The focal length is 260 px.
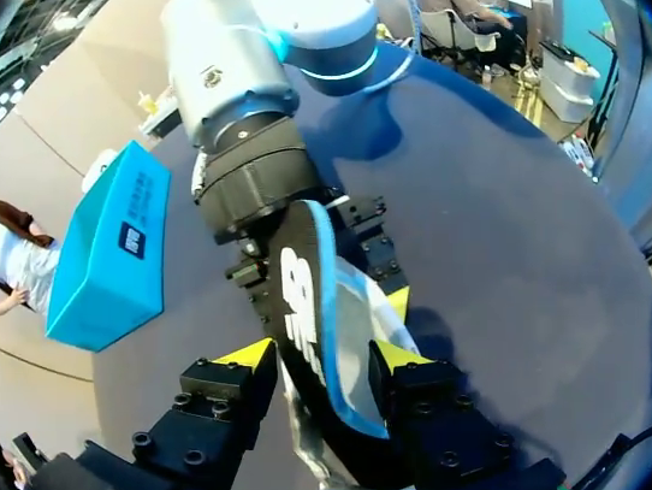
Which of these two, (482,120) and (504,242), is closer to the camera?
(504,242)

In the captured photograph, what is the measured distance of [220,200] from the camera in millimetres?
137

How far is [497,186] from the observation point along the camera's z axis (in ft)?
0.80

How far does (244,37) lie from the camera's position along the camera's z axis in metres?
0.14

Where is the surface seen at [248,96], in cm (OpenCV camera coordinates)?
(-5.3, -10.1, 14.7)

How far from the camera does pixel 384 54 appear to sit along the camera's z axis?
0.47m

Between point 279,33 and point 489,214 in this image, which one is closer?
point 279,33

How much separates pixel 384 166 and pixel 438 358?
9.17 inches

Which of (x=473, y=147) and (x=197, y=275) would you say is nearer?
(x=473, y=147)

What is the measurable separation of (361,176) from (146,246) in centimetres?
36.2

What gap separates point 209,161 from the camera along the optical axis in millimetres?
151

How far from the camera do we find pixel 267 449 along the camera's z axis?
19.7cm

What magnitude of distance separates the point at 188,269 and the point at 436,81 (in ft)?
1.75

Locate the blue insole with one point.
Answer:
(329,299)

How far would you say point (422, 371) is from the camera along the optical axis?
0.08 meters

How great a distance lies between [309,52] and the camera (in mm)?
184

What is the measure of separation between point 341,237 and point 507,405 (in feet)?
0.70

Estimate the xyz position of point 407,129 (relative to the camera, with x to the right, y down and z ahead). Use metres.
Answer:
(0.117, -0.167, 0.328)
